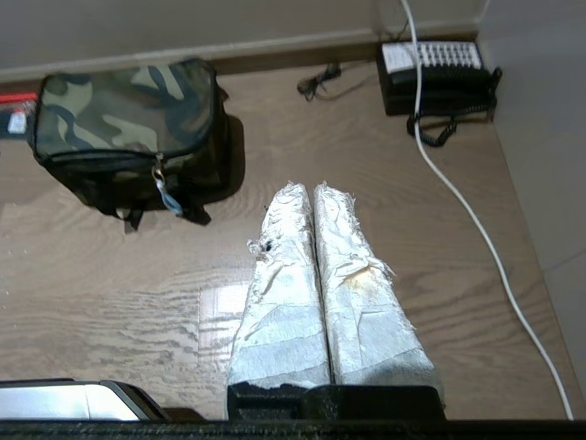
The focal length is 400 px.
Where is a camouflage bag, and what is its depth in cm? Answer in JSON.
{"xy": [129, 138], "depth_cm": 65.3}
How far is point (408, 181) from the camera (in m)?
0.77
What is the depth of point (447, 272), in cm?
68.9
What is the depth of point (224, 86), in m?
0.89
